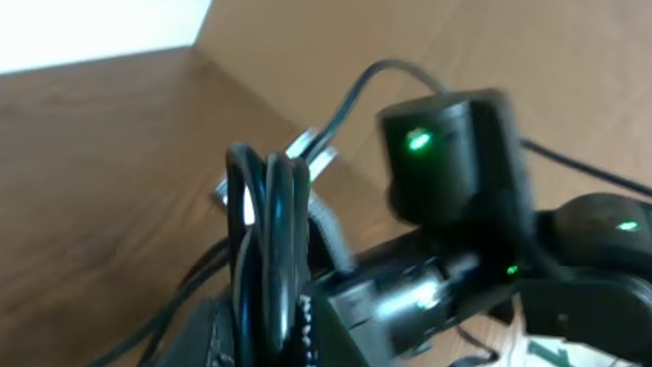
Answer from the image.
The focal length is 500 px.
> Distance between the point at (588, 219) and the point at (635, 178) please
In cm, please. Roughly is fine. Reply in plain English.
Measured in 3D, the distance from the point at (588, 219) to the point at (635, 178) is 60 cm.
> How far into the scene is the point at (635, 178), counting from the camera in cm? Roughly is fine. Reply in plain English.
The camera's distance to the point at (635, 178) comes out to 79 cm.
> The point at (588, 219) — depth in cm? Roughly is fine. Reply in plain English.
The point at (588, 219) is at a depth of 28 cm.
> is the point at (438, 228) nearer to camera compared to the point at (237, 75)
Answer yes or no.
Yes.
> dist the point at (438, 228) to the point at (567, 233) in cm? Roughly is fine. Reply in plain English.
Taking depth into account, the point at (438, 228) and the point at (567, 233) are 7 cm apart.
> Which sits closer to the camera, the point at (567, 233) or the point at (619, 315), in this frame? Reply in plain English.
Between the point at (567, 233) and the point at (619, 315), the one that comes first in depth is the point at (619, 315).
